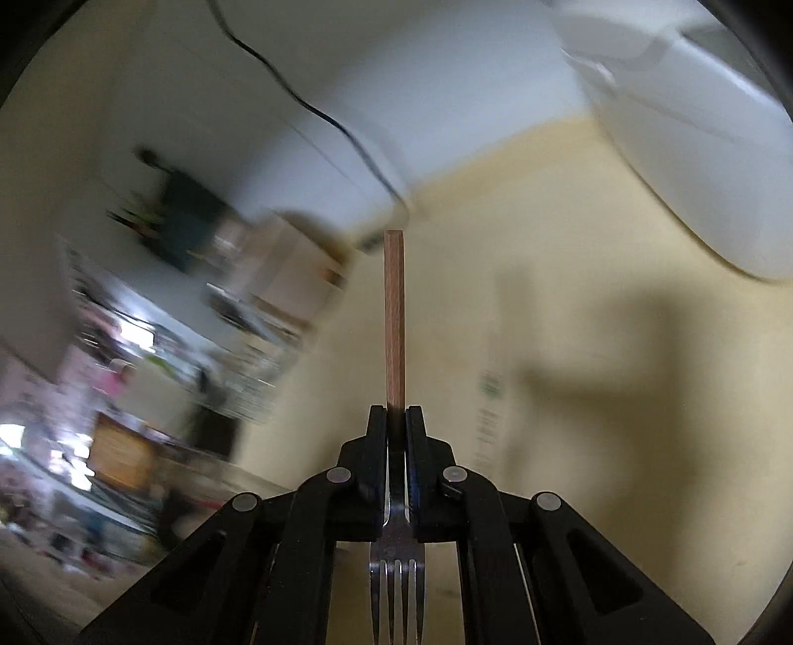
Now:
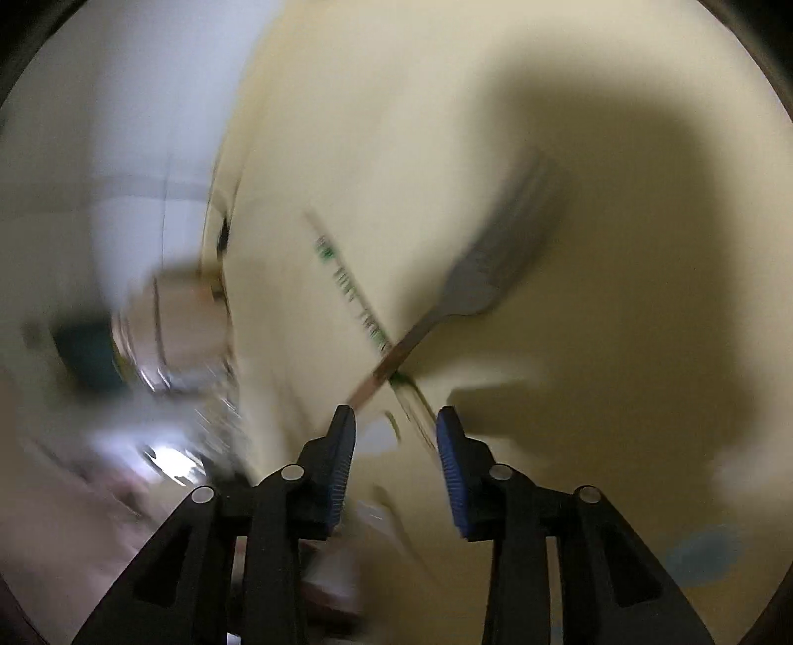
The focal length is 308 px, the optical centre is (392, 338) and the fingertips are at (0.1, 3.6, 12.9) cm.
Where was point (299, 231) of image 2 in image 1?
[476, 330]
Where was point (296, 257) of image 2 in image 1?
[458, 343]
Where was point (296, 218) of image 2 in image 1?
[482, 320]
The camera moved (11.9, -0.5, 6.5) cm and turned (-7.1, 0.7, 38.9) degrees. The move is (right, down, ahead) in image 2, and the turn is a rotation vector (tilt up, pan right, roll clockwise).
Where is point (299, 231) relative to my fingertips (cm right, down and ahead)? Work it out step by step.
Match in image 1: (476, 330)
Lens distortion: too large to triangulate
Depth: about 22.0 cm
Right of the camera: about -7.2 cm
Down from the camera: about -8.2 cm
Offset = (right, down, depth) - fingertips = (-7.2, -8.2, 22.0) - (0.1, 3.6, 12.9) = (-7.3, -11.8, 9.1) cm
Is that point where the fingertips would close? no
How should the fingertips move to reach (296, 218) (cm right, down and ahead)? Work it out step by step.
Match in image 1: (482, 320)
Lens distortion: too large to triangulate
Depth: about 22.4 cm
Right of the camera: about -7.7 cm
Down from the camera: about -9.6 cm
Offset = (right, down, depth) - fingertips = (-7.7, -9.6, 22.4) - (0.1, 3.6, 12.9) = (-7.8, -13.2, 9.5) cm
Is that point where the fingertips would close? no
